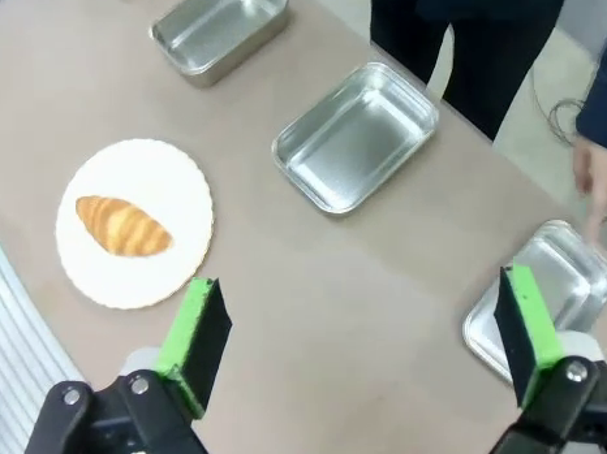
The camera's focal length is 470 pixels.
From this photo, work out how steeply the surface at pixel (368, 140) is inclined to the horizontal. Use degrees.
2°
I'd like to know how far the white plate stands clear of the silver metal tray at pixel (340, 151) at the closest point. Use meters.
0.09 m
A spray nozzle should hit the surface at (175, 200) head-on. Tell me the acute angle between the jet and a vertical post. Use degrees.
7°
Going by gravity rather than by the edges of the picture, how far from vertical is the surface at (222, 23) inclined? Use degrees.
88°
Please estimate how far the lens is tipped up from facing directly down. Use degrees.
15°
